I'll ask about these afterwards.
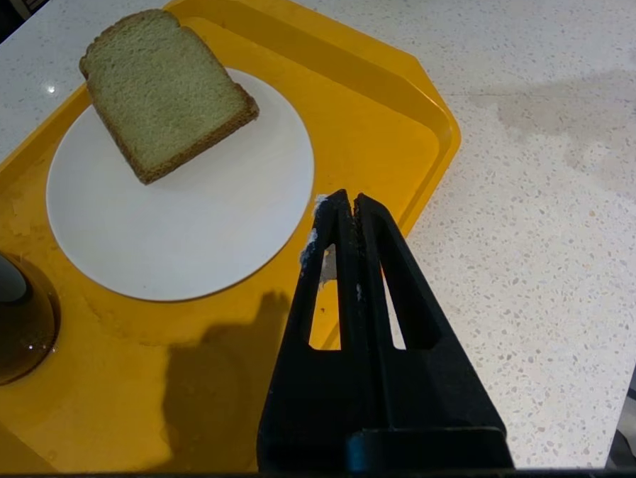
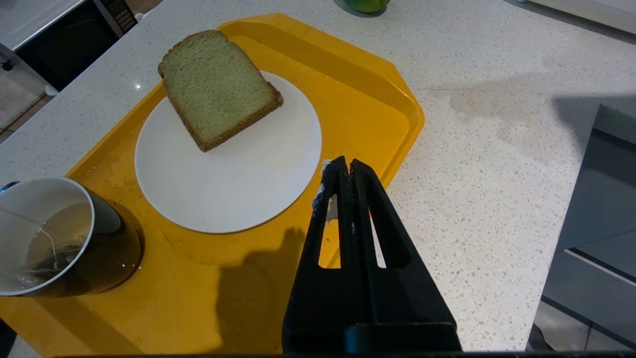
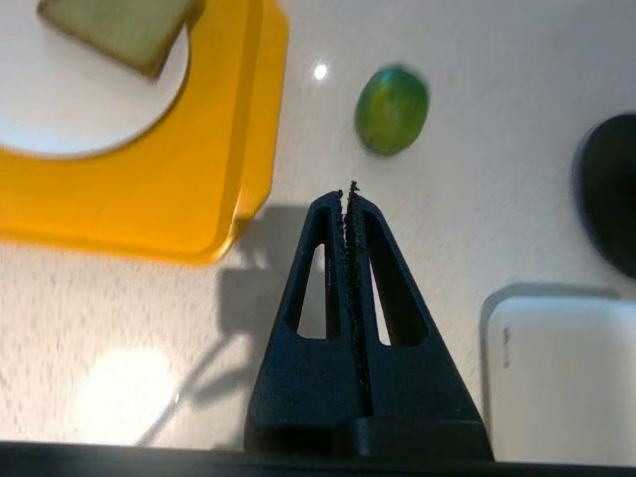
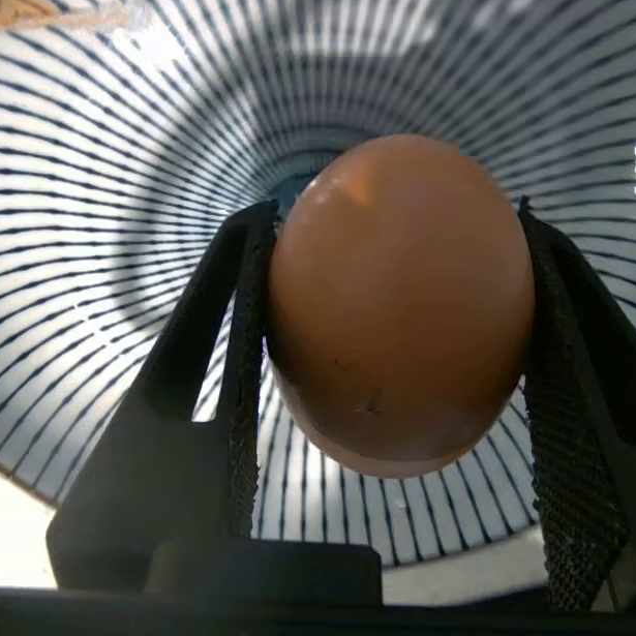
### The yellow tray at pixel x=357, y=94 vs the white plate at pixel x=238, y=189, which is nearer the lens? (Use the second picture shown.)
It's the white plate.

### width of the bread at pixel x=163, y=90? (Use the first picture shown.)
It's about 101 mm across.

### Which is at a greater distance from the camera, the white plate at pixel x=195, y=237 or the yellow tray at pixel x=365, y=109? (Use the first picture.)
I'd go with the yellow tray.

